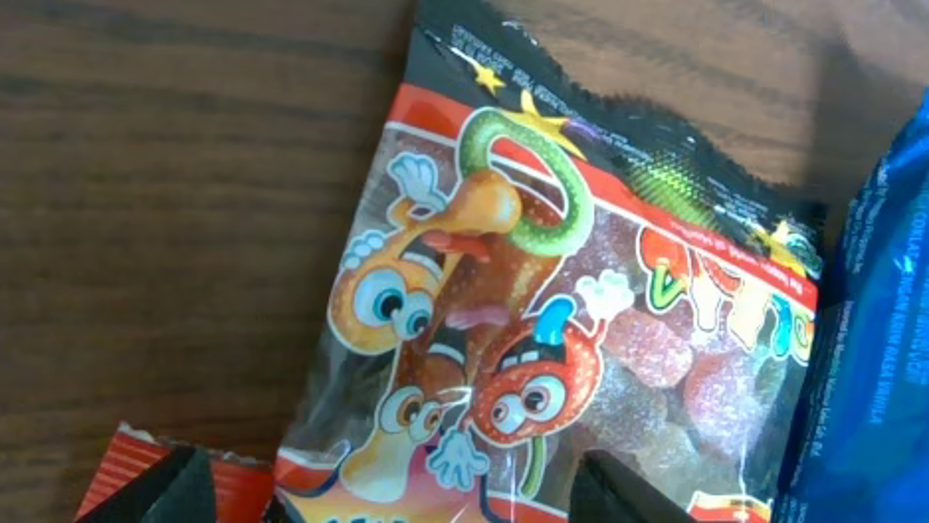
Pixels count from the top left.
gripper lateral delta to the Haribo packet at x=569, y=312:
Right 3.3 centimeters.
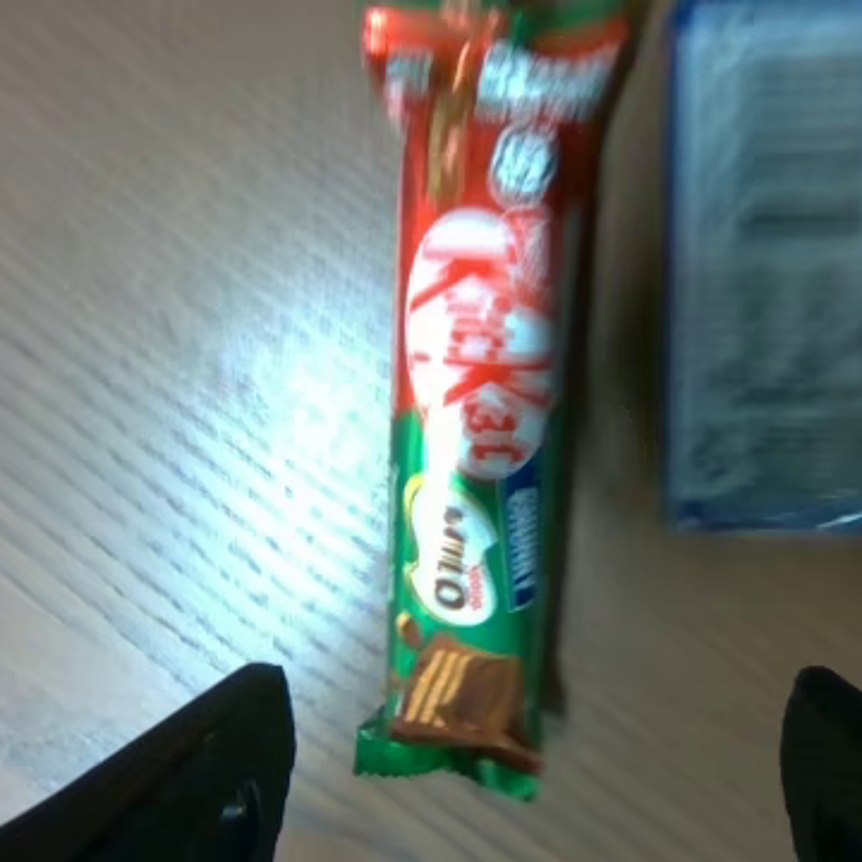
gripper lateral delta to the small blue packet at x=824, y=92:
Right 3.9 centimeters.
